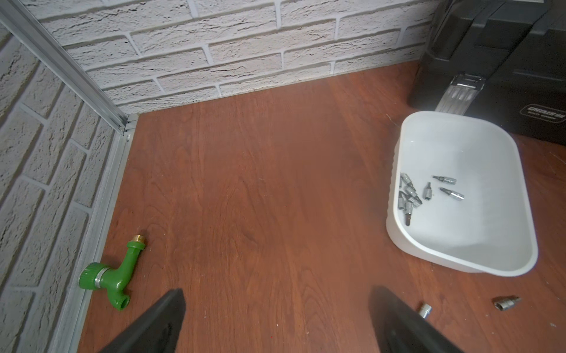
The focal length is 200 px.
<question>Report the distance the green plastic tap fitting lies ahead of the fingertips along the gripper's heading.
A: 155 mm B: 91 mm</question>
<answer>A</answer>
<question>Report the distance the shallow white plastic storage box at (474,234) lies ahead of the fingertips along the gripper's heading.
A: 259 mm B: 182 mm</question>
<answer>B</answer>
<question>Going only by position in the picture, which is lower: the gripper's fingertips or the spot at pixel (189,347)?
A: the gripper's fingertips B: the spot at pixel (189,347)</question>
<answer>B</answer>
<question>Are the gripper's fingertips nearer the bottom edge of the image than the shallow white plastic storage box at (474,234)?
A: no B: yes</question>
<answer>B</answer>
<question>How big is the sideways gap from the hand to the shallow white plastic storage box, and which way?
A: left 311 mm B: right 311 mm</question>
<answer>B</answer>
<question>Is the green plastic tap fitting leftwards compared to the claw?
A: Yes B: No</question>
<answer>A</answer>
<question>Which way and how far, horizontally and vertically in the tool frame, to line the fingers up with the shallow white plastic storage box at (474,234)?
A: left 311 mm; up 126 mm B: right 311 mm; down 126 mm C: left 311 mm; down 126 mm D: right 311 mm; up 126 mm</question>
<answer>B</answer>
